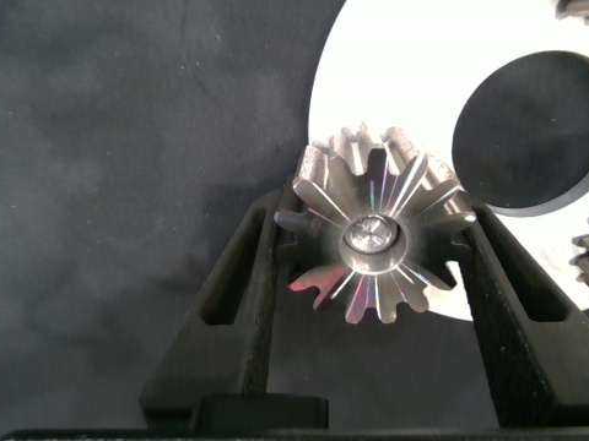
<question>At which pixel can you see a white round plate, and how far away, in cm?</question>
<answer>(x=421, y=50), 11 centimeters</answer>
